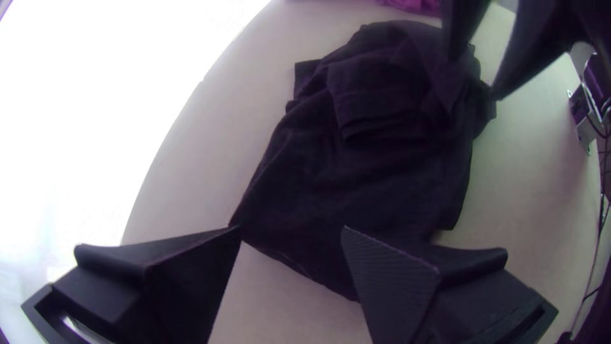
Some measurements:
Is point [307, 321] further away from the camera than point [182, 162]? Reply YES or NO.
NO
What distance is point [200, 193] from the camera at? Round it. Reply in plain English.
I'd say 27 centimeters.
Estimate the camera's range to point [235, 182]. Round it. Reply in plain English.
It's about 26 centimeters away.
